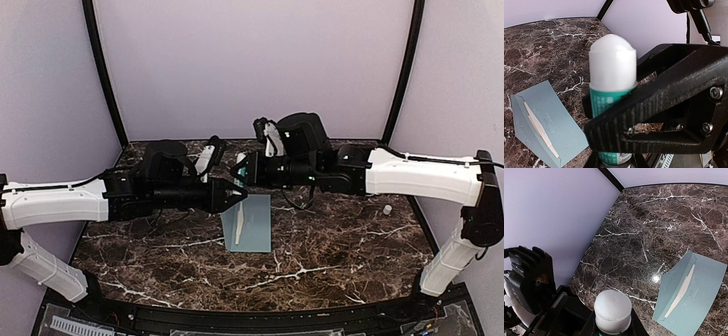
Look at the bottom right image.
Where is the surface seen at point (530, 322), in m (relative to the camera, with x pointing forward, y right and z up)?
(0.093, -0.090, -0.077)

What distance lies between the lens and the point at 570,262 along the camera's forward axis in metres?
0.640

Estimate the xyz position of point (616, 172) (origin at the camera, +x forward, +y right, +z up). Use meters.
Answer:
(0.609, 0.020, 0.476)

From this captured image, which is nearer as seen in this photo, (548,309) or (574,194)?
(548,309)

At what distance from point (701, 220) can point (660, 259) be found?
190mm

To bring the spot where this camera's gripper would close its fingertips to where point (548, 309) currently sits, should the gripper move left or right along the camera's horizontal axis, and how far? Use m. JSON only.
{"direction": "left", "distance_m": 0.075}

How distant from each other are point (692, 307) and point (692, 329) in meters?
0.056

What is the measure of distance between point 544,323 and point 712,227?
1.440ft

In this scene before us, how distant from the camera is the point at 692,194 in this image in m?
0.356

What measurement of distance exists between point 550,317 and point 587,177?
681 millimetres

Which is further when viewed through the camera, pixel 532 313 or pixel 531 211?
pixel 531 211

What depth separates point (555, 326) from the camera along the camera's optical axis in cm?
9.9

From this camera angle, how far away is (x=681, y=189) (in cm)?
40.0

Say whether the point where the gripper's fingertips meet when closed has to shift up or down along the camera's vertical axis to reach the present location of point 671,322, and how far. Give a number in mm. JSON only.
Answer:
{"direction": "down", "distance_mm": 129}

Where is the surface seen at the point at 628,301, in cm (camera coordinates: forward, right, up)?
(6.3, 0.9, -2.7)

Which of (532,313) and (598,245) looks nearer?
(532,313)

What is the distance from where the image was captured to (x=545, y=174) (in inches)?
17.08

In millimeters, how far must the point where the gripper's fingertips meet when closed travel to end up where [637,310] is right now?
274

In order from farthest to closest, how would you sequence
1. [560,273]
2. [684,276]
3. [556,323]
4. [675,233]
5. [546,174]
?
[560,273] → [546,174] → [675,233] → [684,276] → [556,323]

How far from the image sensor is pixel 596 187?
2.052 feet

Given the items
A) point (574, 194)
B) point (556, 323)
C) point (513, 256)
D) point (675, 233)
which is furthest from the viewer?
point (574, 194)

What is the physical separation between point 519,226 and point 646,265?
56.8 cm

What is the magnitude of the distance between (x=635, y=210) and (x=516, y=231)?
569 millimetres

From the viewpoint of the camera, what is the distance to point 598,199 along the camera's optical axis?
65.3cm

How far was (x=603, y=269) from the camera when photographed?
49.8cm

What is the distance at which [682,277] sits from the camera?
28.4 cm

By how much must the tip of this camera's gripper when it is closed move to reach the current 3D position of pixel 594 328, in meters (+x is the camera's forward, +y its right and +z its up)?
(-0.024, -0.012, 0.001)
